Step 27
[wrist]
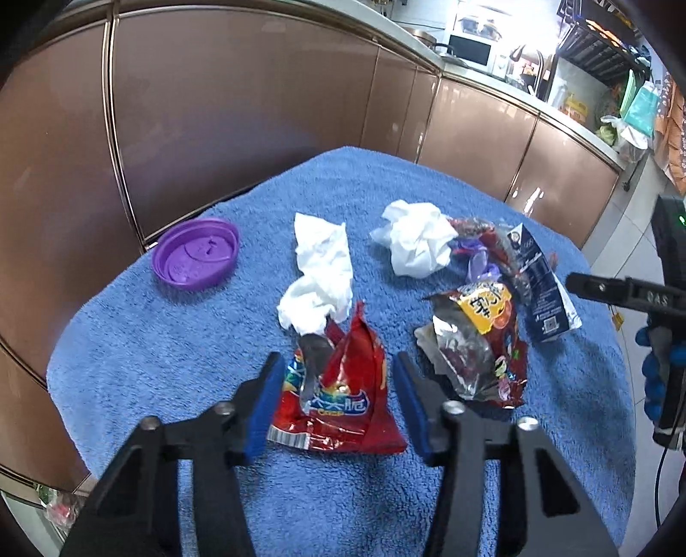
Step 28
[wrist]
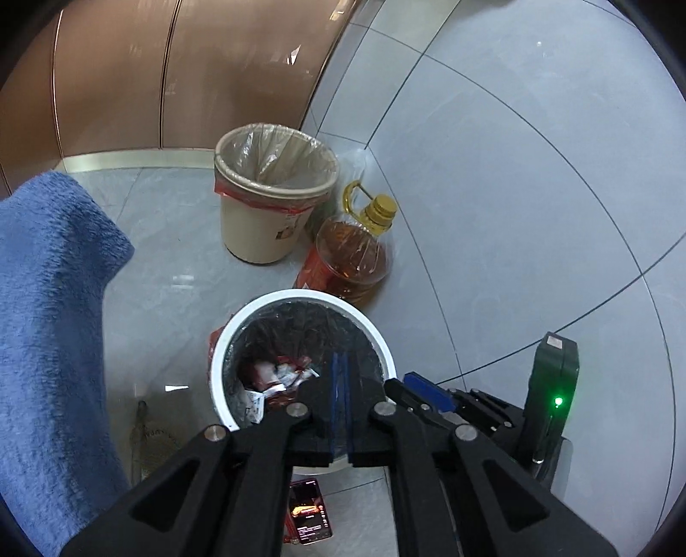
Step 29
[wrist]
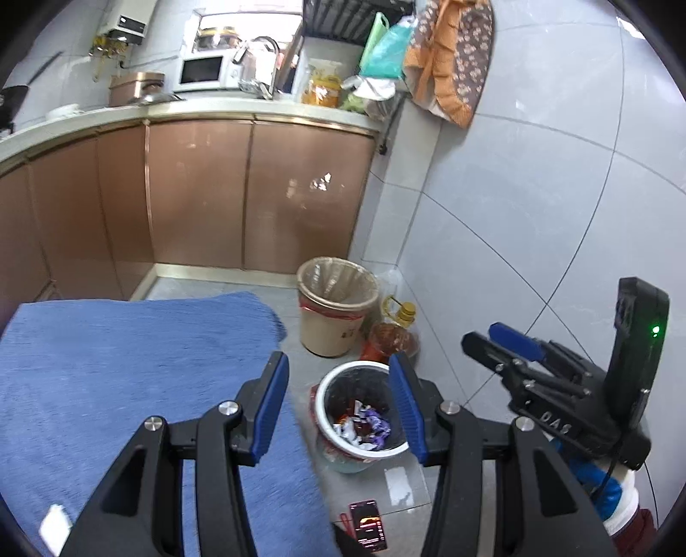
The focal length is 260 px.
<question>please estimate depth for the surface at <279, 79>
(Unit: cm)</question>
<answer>About 106.0 centimeters</answer>
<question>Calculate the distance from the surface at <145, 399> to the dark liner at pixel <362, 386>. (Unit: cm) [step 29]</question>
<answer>About 51.8 centimeters</answer>
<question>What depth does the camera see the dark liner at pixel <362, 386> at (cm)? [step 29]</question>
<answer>About 64.5 centimeters</answer>
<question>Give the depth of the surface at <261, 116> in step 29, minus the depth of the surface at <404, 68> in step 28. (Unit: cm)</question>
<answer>32.1 centimeters</answer>
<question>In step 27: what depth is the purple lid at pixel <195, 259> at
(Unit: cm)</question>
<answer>About 21.5 centimeters</answer>
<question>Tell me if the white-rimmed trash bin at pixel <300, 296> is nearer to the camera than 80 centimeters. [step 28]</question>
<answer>Yes</answer>
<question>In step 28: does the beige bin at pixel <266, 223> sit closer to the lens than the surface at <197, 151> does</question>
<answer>Yes</answer>
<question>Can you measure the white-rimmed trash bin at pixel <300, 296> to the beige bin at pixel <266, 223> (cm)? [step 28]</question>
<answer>About 23.2 centimeters</answer>
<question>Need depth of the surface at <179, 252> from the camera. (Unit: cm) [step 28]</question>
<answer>About 59.1 centimeters</answer>
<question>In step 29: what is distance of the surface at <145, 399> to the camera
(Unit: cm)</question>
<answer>About 23.4 centimeters</answer>
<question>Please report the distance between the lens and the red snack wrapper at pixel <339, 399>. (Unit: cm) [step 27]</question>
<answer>About 10.6 centimeters</answer>
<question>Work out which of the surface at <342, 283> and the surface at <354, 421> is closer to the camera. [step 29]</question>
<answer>The surface at <354, 421></answer>
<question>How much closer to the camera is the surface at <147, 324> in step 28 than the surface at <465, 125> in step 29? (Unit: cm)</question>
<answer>7.4 centimeters</answer>
